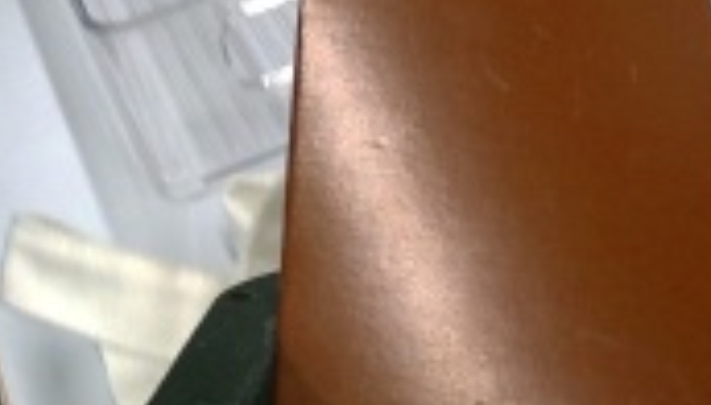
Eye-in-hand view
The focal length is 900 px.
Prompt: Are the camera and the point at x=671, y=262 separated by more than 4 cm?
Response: Yes.

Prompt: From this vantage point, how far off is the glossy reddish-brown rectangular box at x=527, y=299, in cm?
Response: 8.7 cm.

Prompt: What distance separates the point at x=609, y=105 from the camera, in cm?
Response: 9.9 cm.

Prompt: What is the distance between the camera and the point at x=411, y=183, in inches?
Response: 3.8 in.

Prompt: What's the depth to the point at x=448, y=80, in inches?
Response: 4.1 in.

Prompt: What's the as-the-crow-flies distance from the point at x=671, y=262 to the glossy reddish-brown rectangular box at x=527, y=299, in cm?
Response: 1.5 cm.

